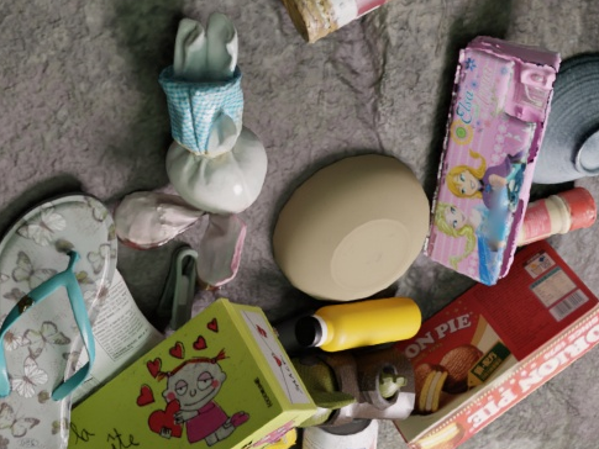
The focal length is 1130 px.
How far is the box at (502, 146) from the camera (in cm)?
101.2
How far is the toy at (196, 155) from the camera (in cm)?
89.1
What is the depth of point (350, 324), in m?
1.065
